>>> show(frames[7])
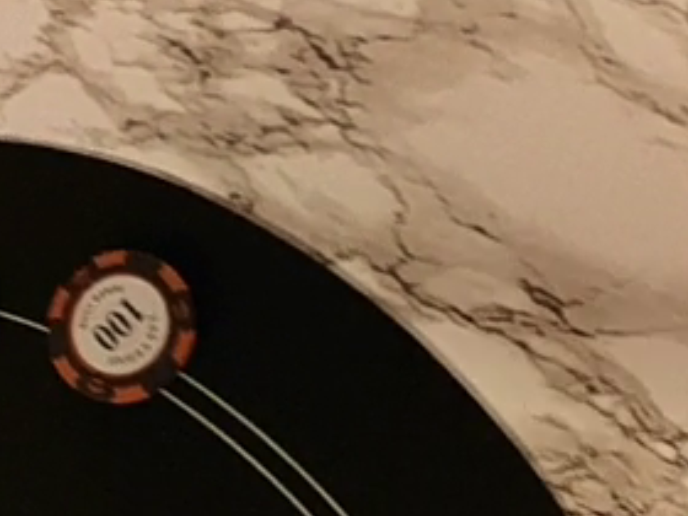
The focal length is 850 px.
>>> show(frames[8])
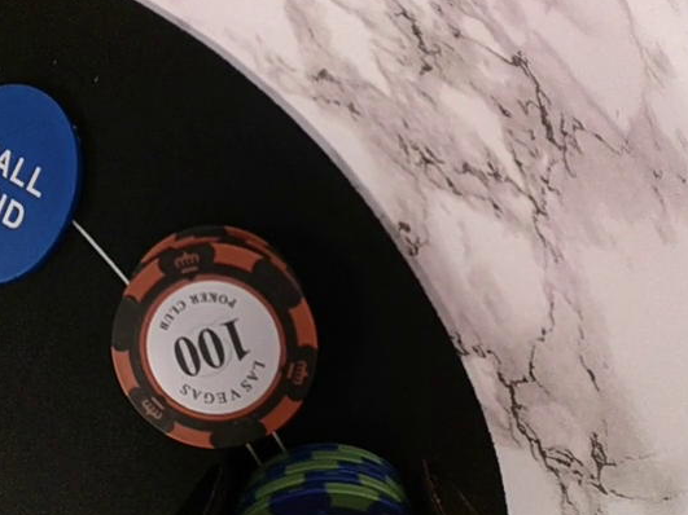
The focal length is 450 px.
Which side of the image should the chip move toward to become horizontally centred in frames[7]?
right
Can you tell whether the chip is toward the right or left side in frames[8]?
left
